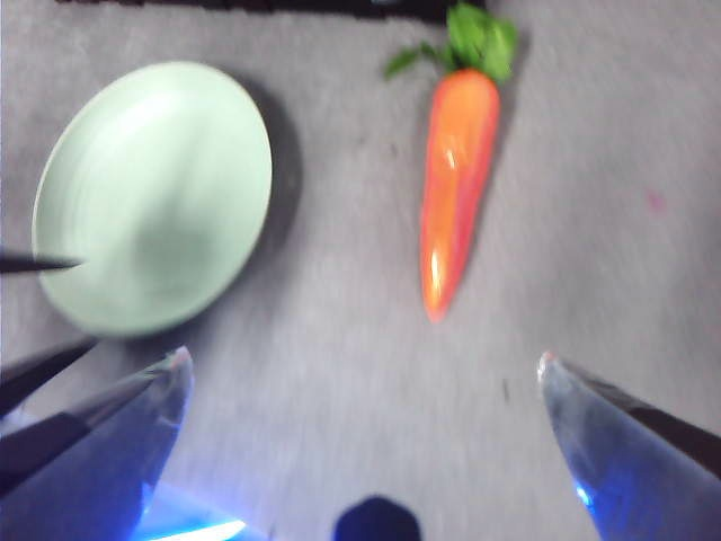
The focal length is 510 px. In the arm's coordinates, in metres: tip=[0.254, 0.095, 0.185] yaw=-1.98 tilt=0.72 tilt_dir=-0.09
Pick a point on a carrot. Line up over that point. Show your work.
Carrot: at (477, 56)
Spot straight below the gripper: (445, 401)
Error right in the image ≈ 0.031 m
Error up in the image ≈ 0.200 m
Image right, in the arm's axes = (cos(yaw), sin(yaw)) = (cos(-1.98), sin(-1.98)) = (-0.398, -0.917)
Image up, in the arm's axes = (-sin(yaw), cos(yaw)) = (0.917, -0.398)
Move = error right * image right + error up * image up = 0.031 * (-0.398, -0.917) + 0.200 * (0.917, -0.398) = (0.171, -0.108) m
New position = tip + move = (0.254, 0.095) + (0.171, -0.108) = (0.425, -0.013) m
Distance to move = sqrt(0.171^2 + (-0.108)^2) = 0.202 m
Already lined up (within 0.02 m)? 0.202 >= 0.02, so no
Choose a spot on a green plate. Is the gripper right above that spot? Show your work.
Green plate: at (153, 192)
Spot straight below the gripper: (445, 401)
Error right in the image ≈ -0.215 m
Error up in the image ≈ 0.154 m
Image right, in the arm's axes = (cos(yaw), sin(yaw)) = (cos(-1.98), sin(-1.98)) = (-0.398, -0.917)
Image up, in the arm's axes = (-sin(yaw), cos(yaw)) = (0.917, -0.398)
Move = error right * image right + error up * image up = -0.215 * (-0.398, -0.917) + 0.154 * (0.917, -0.398) = (0.227, 0.136) m
New position = tip + move = (0.254, 0.095) + (0.227, 0.136) = (0.481, 0.231) m
Distance to move = sqrt(0.227^2 + 0.136^2) = 0.265 m
Lined up (within 0.02 m)? 0.265 >= 0.02, so no
